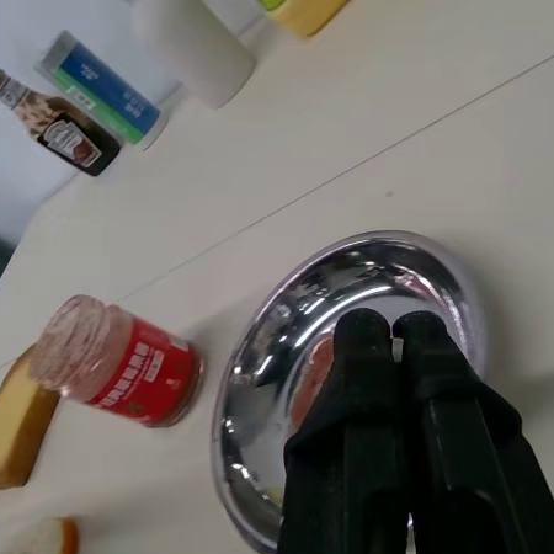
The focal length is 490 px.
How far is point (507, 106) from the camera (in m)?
0.26
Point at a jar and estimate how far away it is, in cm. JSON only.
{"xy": [101, 356], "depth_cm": 26.7}
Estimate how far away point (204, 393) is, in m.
0.30
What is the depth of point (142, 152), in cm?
65.8
